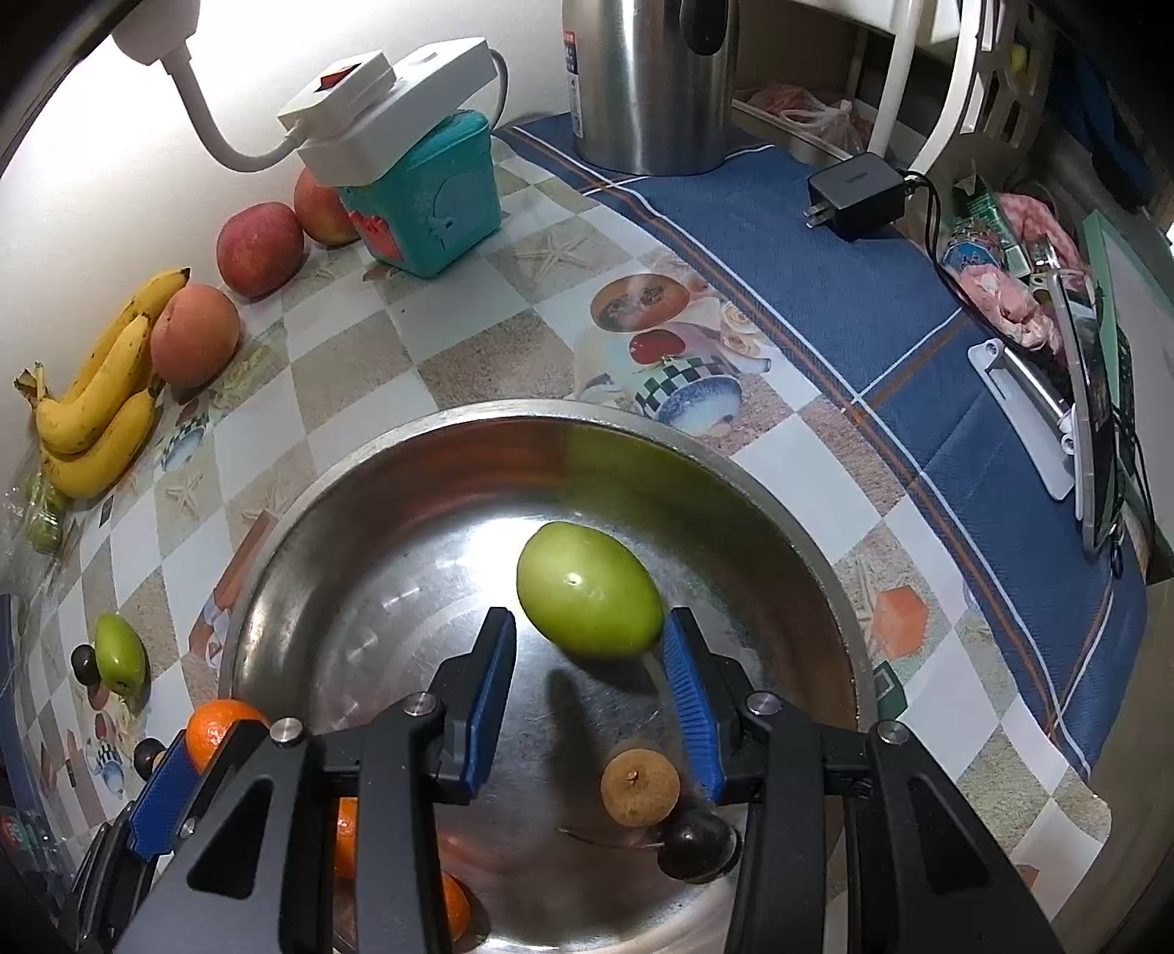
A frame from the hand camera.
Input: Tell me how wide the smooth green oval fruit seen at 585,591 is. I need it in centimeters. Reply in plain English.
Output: Approximately 4.9 cm.
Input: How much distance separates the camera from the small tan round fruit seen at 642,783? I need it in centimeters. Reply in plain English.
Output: The camera is 11.9 cm from the small tan round fruit seen at 642,783.
